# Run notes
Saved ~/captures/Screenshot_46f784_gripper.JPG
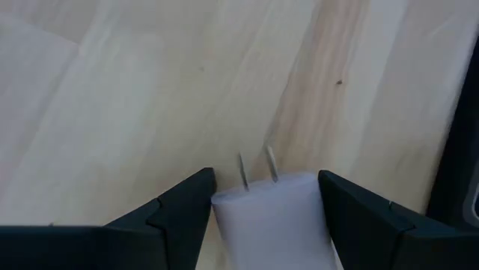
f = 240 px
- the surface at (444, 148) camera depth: 13.2 centimeters
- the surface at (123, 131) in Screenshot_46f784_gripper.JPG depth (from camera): 11.0 centimeters
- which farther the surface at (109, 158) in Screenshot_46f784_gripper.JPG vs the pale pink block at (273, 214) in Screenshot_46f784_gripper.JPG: the surface at (109, 158) in Screenshot_46f784_gripper.JPG
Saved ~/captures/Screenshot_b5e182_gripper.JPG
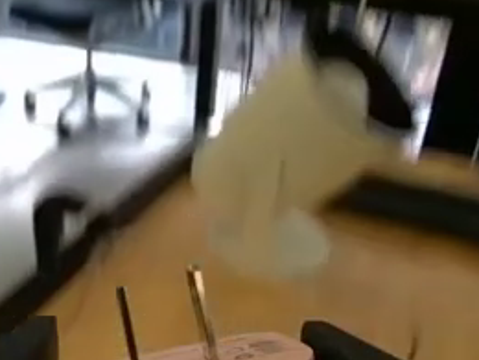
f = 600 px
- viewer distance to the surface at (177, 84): 346.9 centimeters
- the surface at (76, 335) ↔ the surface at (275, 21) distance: 78.8 centimeters
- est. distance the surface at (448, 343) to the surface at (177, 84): 312.9 centimeters
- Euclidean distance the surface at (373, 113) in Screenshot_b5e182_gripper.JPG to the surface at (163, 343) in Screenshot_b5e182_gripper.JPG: 22.9 centimeters
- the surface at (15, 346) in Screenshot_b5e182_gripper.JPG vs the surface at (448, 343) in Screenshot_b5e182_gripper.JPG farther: the surface at (448, 343) in Screenshot_b5e182_gripper.JPG
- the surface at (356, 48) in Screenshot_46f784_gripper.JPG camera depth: 12.9 centimeters
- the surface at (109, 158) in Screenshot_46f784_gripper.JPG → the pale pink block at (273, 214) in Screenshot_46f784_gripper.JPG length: 7.7 centimeters
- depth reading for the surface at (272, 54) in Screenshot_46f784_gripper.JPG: 12.2 centimeters
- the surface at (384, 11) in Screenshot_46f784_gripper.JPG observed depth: 13.3 centimeters
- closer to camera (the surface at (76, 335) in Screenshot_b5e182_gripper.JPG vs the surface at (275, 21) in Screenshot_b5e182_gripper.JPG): the surface at (76, 335) in Screenshot_b5e182_gripper.JPG
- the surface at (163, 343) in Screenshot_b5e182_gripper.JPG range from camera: 41.7 centimeters
